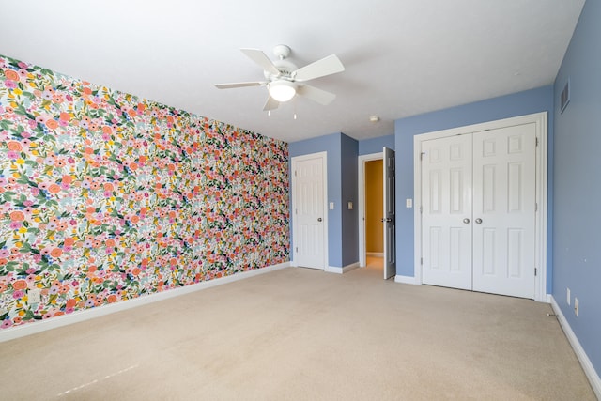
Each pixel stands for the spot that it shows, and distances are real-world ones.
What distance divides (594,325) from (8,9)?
4.31m

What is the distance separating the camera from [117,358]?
6.88 ft

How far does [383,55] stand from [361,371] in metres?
2.54

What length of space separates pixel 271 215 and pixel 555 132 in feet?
13.2

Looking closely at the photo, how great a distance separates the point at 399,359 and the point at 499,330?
3.74 feet

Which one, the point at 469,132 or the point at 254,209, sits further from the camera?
the point at 254,209

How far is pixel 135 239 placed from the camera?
10.6ft

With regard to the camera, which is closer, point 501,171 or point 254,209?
point 501,171

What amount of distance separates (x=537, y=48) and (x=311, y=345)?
315cm

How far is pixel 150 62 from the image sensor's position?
2.53 meters

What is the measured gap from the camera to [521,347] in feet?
7.02

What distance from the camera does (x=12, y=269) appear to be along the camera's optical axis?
2418 mm

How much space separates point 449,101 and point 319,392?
3.53m

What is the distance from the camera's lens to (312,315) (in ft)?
9.48

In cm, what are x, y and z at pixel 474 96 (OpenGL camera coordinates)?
(212, 127, -335)

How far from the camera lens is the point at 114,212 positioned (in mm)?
3066

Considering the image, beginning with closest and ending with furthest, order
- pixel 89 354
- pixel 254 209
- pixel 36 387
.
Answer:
pixel 36 387
pixel 89 354
pixel 254 209

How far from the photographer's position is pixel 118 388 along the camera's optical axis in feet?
5.72

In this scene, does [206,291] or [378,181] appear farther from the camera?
[378,181]

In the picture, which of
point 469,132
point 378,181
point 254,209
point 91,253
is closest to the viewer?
point 91,253

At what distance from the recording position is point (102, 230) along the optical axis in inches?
117

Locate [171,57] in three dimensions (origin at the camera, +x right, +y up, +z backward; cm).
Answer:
(-115, 127, -246)

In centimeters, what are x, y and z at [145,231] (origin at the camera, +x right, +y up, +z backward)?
(-188, -37, -333)
